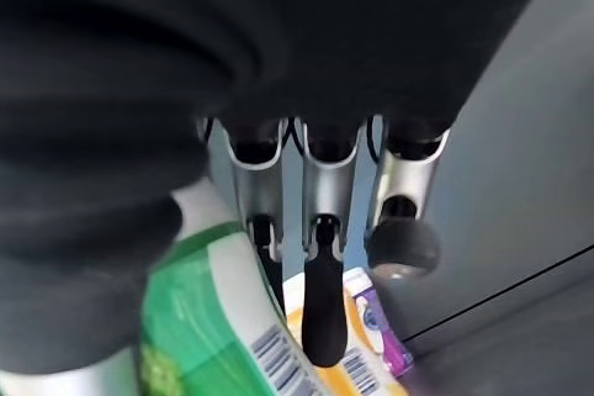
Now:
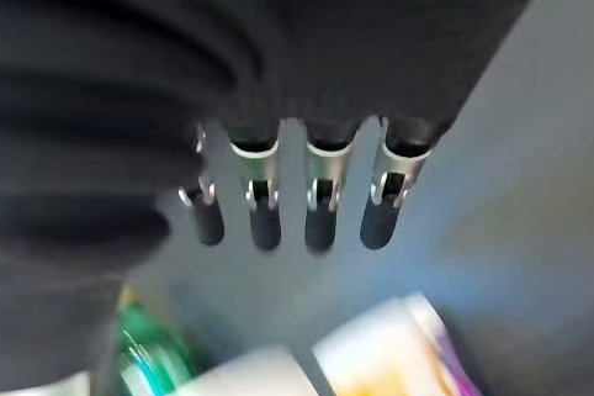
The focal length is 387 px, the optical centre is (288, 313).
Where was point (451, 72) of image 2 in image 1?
on the gripper
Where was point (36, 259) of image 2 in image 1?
on the gripper
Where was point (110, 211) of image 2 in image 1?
on the gripper
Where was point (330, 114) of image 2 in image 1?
on the gripper
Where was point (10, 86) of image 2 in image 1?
on the gripper
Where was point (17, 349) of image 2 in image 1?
on the gripper
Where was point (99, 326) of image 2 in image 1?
on the gripper
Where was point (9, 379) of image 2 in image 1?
on the gripper
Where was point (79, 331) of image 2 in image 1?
on the gripper
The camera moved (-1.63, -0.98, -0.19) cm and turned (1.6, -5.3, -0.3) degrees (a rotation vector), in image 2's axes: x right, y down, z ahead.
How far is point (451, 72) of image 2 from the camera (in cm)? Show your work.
Match in image 1: it moves with the camera, so can't triangulate
Depth ≈ 6.3 cm
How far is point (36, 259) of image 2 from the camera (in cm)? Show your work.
Match in image 1: it moves with the camera, so can't triangulate
Depth ≈ 5.7 cm
